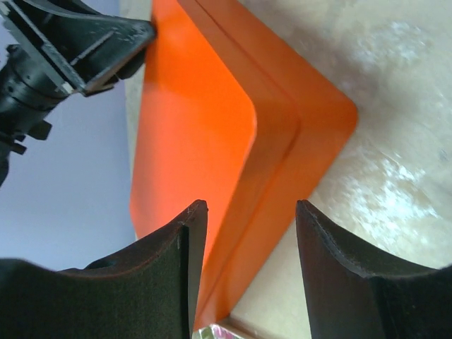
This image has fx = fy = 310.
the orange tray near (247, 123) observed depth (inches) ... 6
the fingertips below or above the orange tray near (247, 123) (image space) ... below
